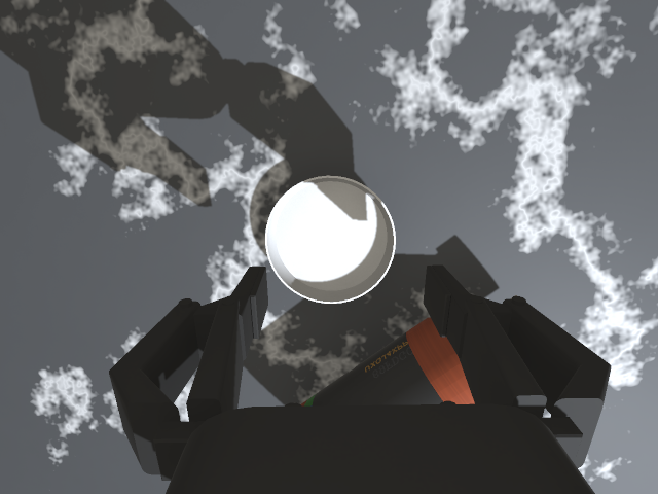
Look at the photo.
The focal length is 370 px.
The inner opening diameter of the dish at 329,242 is 7.0cm.
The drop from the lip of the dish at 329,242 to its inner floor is 1.2cm.
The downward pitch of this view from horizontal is 77°.
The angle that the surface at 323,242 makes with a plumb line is 90°.
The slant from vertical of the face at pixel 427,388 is 56°.
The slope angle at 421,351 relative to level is 65°.
